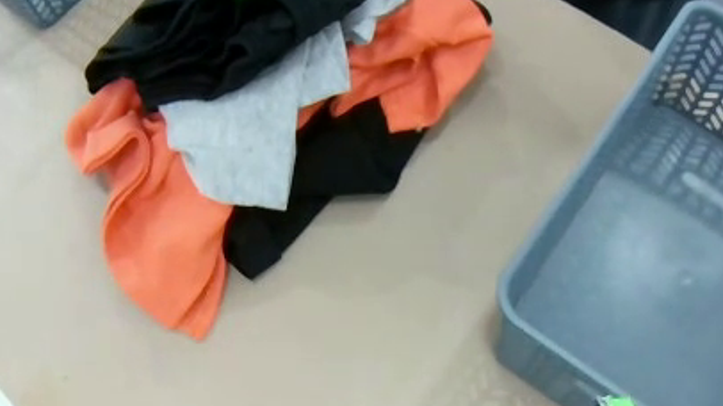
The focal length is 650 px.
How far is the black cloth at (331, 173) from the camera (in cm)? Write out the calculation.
True size ≈ 16.0 cm
Edges: (237, 269), (385, 120)
Apparent size = √((385 − 237)² + (269 − 120)²) = 210 px
Depth = focal length × true size / apparent size = 650 × 16.0 / 210 = 49.5 cm
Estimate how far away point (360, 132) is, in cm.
49.0
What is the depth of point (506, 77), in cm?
55.6
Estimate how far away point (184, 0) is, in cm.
39.0
